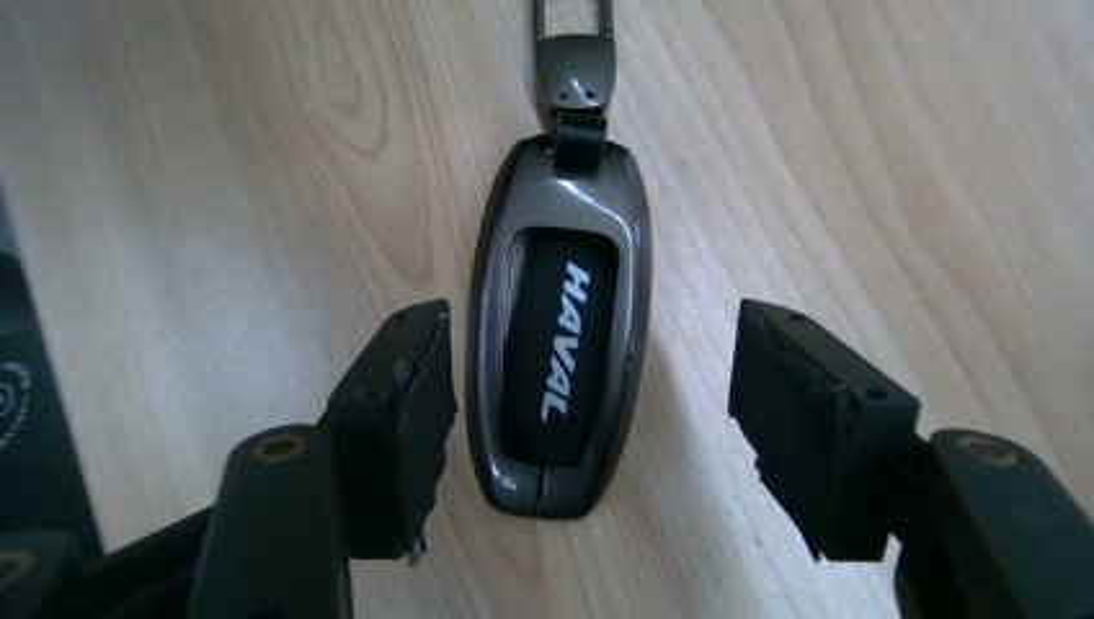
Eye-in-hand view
the key fob located at 561,284 breadth	4 centimetres
